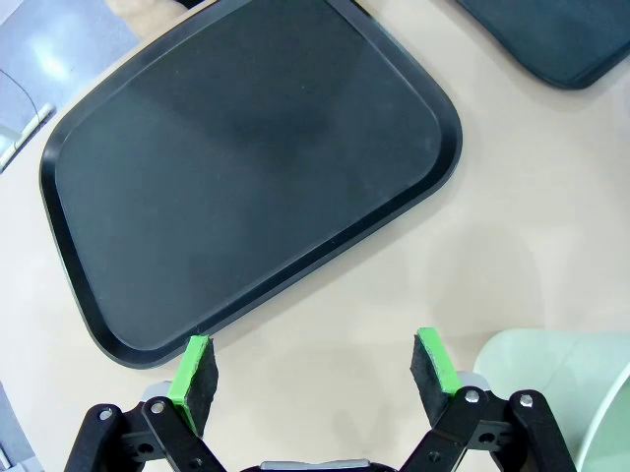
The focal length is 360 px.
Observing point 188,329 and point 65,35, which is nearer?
point 188,329

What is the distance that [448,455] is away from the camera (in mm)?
70

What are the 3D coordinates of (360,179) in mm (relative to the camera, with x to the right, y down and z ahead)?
(34, -45, 255)

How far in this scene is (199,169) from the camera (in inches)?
10.59

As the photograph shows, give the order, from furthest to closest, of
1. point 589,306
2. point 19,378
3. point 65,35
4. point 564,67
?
point 65,35, point 19,378, point 564,67, point 589,306

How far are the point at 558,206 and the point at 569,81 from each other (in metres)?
0.128

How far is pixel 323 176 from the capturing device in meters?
0.258

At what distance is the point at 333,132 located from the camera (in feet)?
0.858

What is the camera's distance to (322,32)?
0.275 m

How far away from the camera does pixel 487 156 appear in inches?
9.86

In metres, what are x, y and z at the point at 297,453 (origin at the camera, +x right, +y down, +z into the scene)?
(-0.013, 0.160, 0.237)

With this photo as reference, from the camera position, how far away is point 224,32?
0.285m

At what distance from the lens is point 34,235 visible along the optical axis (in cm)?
28.6

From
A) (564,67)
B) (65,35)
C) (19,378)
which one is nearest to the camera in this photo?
(564,67)

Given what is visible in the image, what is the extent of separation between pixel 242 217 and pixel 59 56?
202.6 centimetres

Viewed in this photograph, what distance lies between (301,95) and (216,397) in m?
0.246

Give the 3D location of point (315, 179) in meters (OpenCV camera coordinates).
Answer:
(0.001, -0.046, 0.258)

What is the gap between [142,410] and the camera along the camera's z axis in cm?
8.8

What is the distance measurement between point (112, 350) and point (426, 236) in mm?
263

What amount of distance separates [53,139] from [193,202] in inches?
7.40

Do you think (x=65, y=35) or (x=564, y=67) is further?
(x=65, y=35)

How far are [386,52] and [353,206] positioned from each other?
136 mm

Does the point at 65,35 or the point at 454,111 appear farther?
the point at 65,35
